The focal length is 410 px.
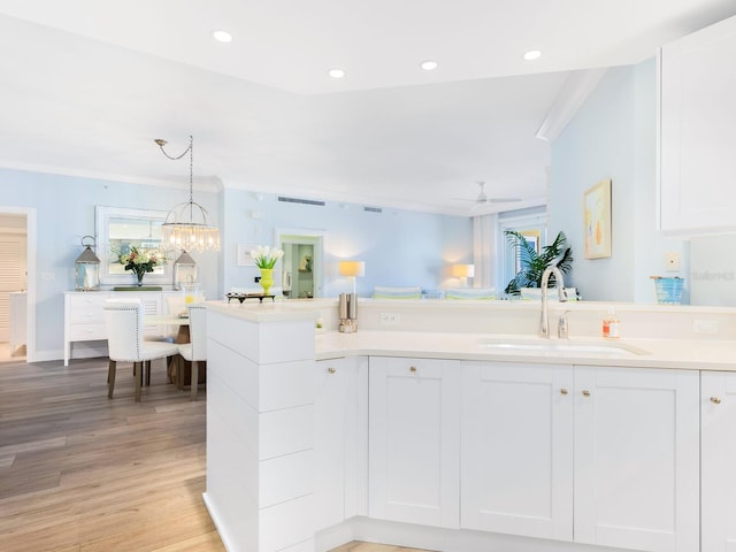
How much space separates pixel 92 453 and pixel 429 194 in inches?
253

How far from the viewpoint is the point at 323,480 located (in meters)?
1.77

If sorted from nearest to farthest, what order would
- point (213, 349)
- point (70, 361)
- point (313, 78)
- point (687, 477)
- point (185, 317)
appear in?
point (687, 477) → point (213, 349) → point (313, 78) → point (185, 317) → point (70, 361)

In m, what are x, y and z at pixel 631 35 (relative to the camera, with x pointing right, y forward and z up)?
(1.29, 2.00, 1.18)

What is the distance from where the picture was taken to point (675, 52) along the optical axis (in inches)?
75.1

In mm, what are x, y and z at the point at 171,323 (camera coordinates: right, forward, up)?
(-2070, 4324, -504)

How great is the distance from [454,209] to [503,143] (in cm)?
420

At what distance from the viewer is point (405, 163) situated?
573 cm

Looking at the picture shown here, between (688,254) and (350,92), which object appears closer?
(688,254)

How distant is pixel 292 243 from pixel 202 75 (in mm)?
4367

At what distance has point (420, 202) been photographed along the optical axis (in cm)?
848

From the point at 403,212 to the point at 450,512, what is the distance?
280 inches

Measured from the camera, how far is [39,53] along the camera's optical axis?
2838 millimetres

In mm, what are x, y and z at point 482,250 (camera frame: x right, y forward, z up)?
(2534, 9070, 573)

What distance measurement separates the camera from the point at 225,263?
6.51 metres

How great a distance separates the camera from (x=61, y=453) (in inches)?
108

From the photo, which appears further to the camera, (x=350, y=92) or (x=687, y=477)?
(x=350, y=92)

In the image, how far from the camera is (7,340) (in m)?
7.57

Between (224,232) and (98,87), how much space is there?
3.26m

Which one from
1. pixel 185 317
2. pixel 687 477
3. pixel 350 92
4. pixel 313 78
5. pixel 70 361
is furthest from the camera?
pixel 70 361

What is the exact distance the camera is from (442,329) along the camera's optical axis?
93.9 inches

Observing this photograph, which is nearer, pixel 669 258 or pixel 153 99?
pixel 669 258

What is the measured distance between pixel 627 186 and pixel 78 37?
3.77 meters
